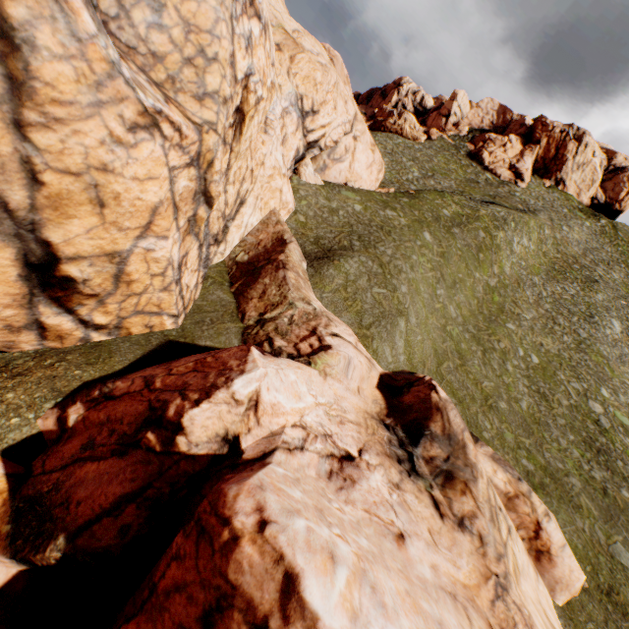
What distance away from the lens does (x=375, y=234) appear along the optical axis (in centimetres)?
2528

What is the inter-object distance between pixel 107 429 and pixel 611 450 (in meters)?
31.9

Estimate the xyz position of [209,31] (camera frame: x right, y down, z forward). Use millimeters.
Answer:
(-3328, -8984, 10000)

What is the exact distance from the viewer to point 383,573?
6750mm

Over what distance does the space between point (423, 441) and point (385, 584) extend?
8.06m

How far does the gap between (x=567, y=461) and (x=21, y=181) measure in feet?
99.6

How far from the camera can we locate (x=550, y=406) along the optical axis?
80.3ft

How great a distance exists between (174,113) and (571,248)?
59876 millimetres

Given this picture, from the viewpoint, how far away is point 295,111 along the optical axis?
2292 centimetres

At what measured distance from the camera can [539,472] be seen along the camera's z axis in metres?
19.1

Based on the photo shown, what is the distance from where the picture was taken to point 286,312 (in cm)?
1641

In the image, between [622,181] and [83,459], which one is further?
[622,181]

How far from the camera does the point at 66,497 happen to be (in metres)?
7.96

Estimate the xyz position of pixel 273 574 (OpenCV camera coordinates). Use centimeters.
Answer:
(-67, 429, 519)

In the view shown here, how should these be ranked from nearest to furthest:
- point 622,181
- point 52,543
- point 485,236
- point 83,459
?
point 52,543 < point 83,459 < point 485,236 < point 622,181

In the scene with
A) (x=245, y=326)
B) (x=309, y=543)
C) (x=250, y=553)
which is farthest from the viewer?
(x=245, y=326)

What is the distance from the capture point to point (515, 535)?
13.7 m

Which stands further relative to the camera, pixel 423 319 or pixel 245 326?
pixel 423 319

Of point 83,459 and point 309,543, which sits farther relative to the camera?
point 83,459

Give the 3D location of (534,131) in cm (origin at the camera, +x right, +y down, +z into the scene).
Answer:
(4387, -3661, 6281)

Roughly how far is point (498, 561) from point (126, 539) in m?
11.5

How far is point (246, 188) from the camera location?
18094 mm

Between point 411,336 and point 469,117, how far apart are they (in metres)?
73.1
